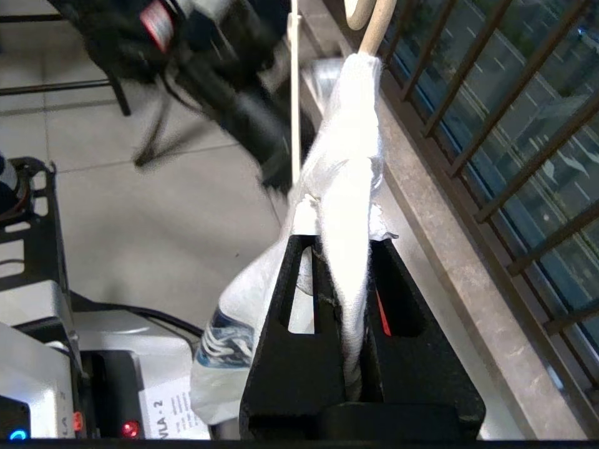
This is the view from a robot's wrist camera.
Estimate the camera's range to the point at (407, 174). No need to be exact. 39 inches
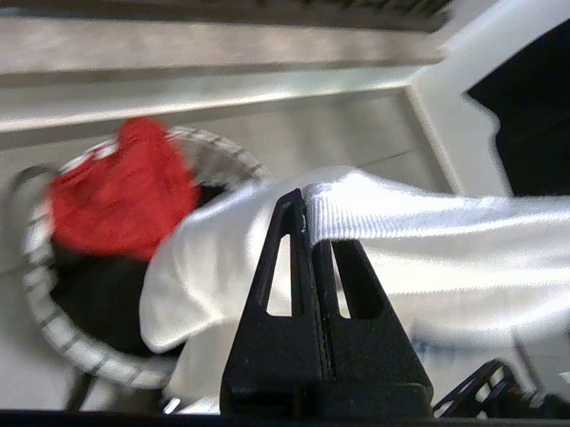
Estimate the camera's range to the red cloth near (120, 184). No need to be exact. 19 inches
